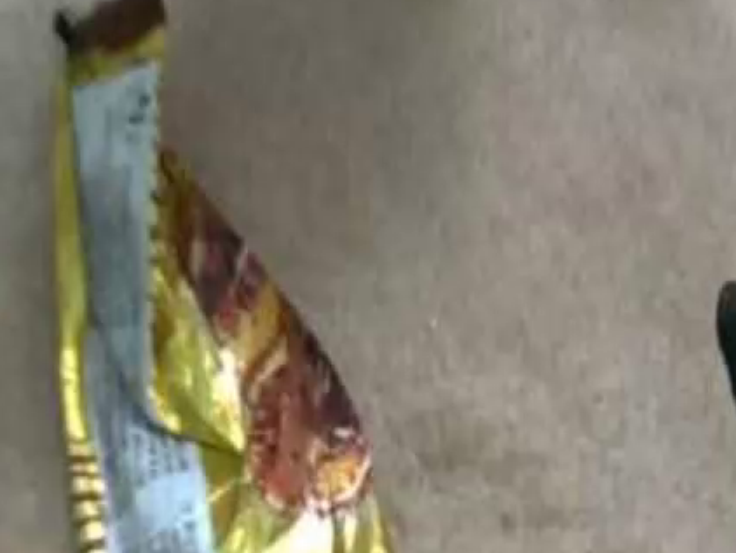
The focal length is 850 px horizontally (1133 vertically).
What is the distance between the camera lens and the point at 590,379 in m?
0.27

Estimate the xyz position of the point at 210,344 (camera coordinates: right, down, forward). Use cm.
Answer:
(-4.0, 1.3, 21.3)

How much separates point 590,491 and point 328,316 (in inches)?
3.36

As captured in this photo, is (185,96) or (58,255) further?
(185,96)

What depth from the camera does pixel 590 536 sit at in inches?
9.69

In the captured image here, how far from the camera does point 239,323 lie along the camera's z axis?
0.22m

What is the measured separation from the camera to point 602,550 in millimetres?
245

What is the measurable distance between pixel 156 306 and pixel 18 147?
2.94 inches

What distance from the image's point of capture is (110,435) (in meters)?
0.21

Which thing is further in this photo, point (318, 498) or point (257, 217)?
point (257, 217)

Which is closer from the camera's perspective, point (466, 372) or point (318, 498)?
point (318, 498)

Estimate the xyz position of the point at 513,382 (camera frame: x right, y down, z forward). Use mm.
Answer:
(44, 25, 264)

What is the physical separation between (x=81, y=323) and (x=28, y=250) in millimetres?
36

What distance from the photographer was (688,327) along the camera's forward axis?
0.955 ft

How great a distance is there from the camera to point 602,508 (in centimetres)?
25.1

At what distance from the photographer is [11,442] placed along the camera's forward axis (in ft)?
0.71

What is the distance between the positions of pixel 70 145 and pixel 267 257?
0.06 metres

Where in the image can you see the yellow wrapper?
[220, 478]
